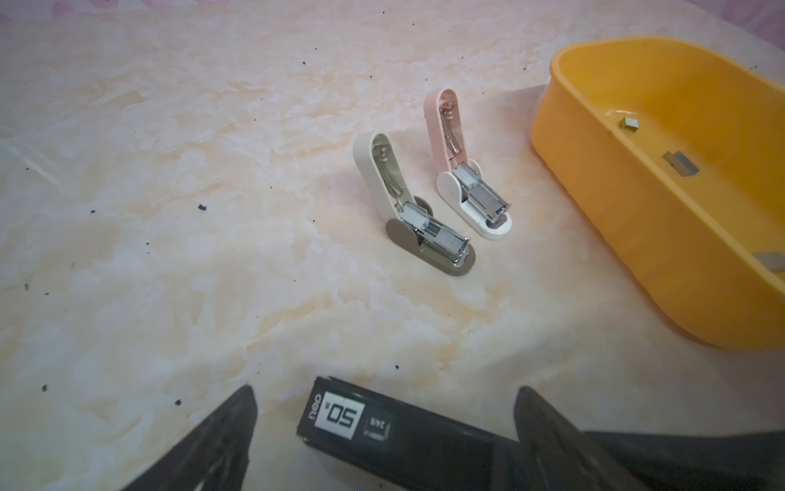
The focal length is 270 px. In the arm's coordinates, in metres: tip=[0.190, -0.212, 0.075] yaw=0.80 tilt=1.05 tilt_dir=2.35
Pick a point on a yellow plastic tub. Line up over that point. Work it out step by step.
Yellow plastic tub: pixel (693, 230)
Going straight down, the gripper lands at: (376, 411)
Offset right in the image: about 0.173 m
Offset up in the image: about 0.077 m
Image right, in the arm's axes = (cos(yaw), sin(yaw)) = (cos(0.80), sin(0.80)) = (0.697, 0.717)
Image up, in the arm's axes = (-sin(yaw), cos(yaw)) = (-0.717, 0.697)
Move = offset right * image right + offset up * image up = 0.173 * (0.697, 0.717) + 0.077 * (-0.717, 0.697) = (0.065, 0.178) m
Goal = tip + move = (0.190, -0.212) + (0.065, 0.178) = (0.255, -0.034) m
Distance to move = sqrt(0.065^2 + 0.178^2) = 0.189 m
Already lined up (within 0.02 m)? 0.189 >= 0.02, so no
